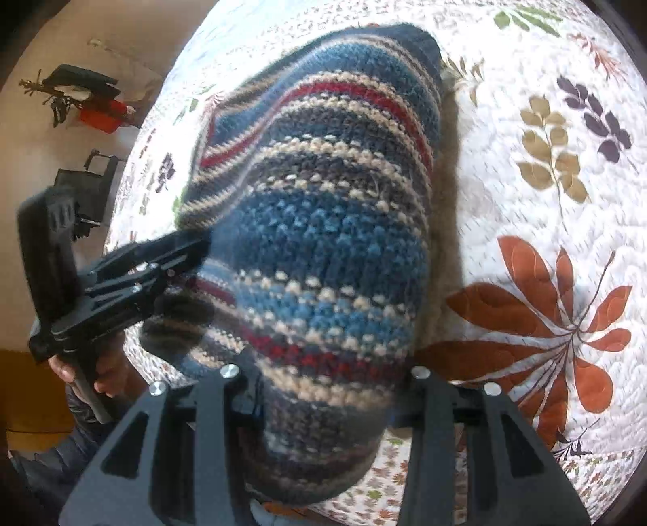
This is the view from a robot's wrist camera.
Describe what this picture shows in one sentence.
A black gripper holds a striped knitted item above a quilted, leaf-patterned bedspread, while a hand works another black gripper on the left.
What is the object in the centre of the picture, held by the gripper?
A striped knitted item
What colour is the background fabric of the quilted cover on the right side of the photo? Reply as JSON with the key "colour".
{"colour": "white"}
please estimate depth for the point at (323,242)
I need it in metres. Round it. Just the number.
0.07
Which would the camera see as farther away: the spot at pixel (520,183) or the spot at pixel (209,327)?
spot at pixel (209,327)
